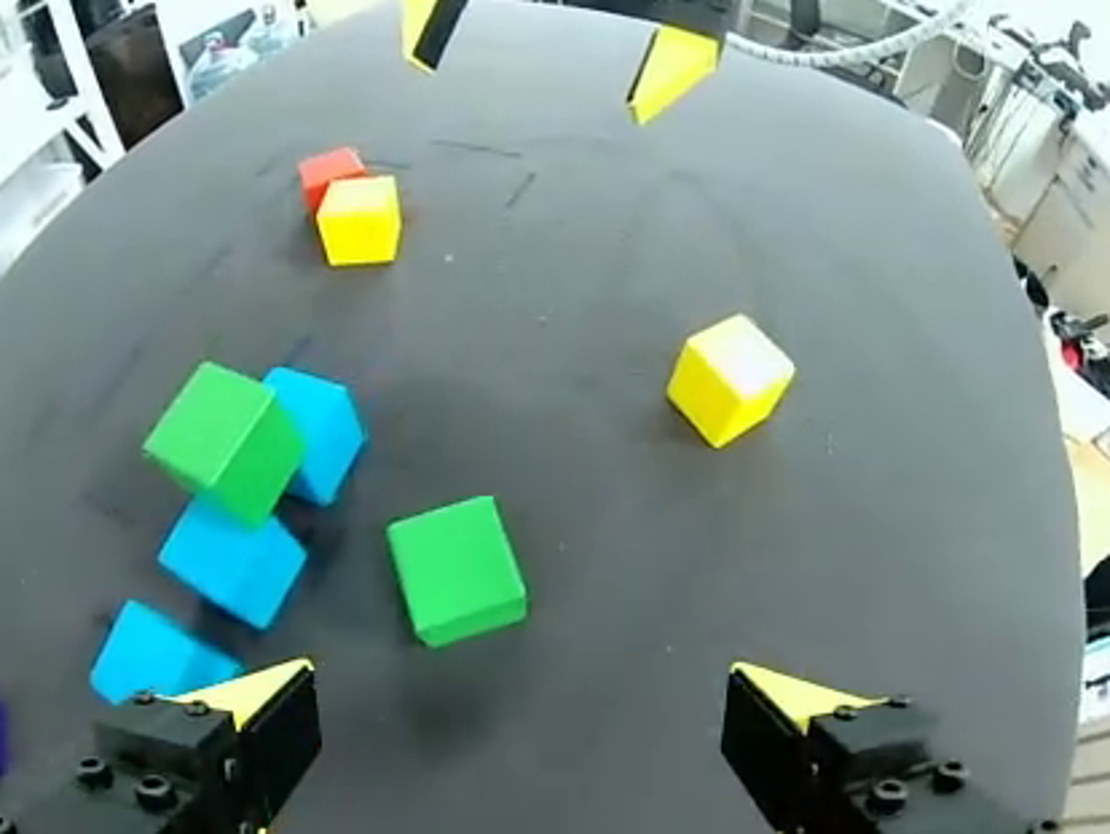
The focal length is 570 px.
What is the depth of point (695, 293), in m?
0.236
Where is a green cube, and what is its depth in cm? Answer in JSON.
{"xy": [459, 580], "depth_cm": 14.2}
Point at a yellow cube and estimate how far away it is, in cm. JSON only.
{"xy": [735, 374], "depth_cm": 17.6}
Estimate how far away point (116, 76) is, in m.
1.200
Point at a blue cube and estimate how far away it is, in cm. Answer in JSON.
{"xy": [323, 411], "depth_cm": 16.7}
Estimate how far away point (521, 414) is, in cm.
20.3
